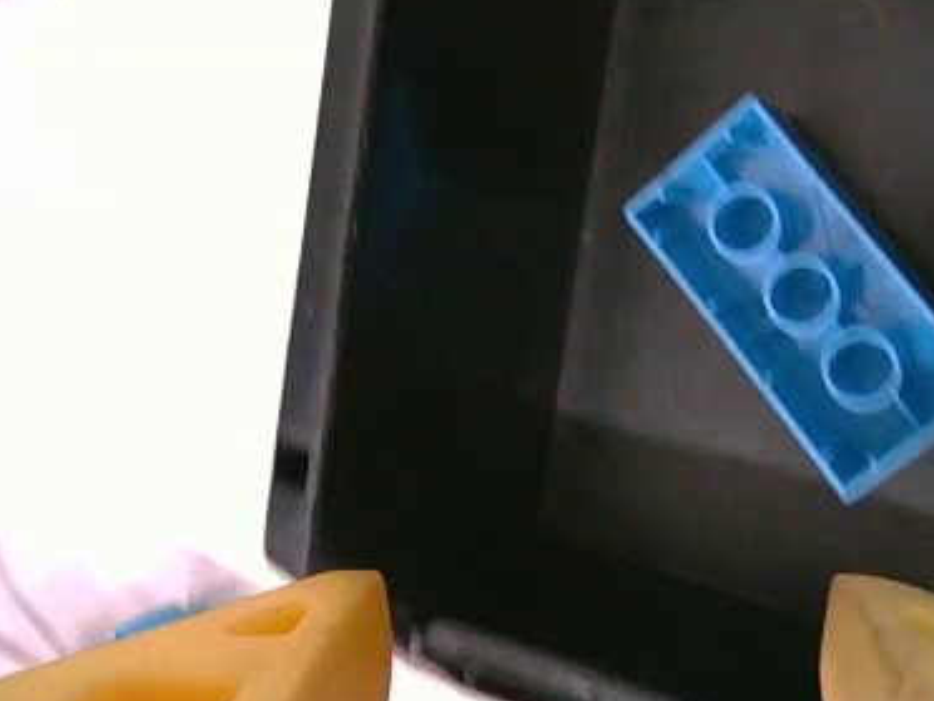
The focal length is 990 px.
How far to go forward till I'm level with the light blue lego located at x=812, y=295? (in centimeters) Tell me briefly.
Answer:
Looks like 8.2 centimeters.
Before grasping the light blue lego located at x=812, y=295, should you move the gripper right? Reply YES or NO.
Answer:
YES.
